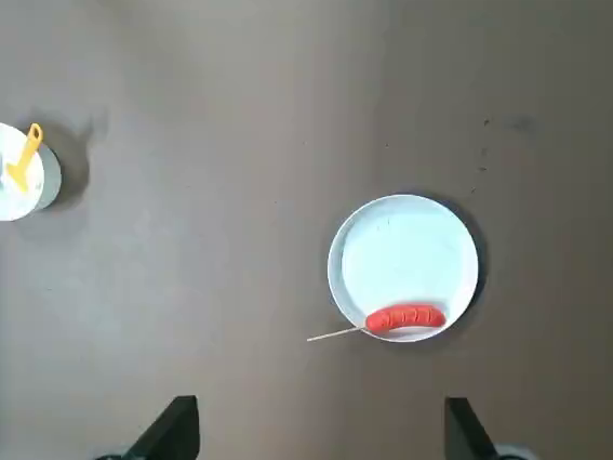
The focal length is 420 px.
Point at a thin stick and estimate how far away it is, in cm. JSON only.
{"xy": [357, 328], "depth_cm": 53.7}
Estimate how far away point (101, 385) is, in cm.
58.9
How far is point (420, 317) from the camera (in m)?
0.515
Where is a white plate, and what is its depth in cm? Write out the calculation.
Location: (402, 249)
Opposite edges: (328, 268), (478, 268)
Span in pixels = 478 - 328 = 150 px
Real span ~ 18.4 cm
Distance = focal length * real span / span in pixels = 420 * 18.4 / 150 = 51.5 cm
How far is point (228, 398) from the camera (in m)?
0.576
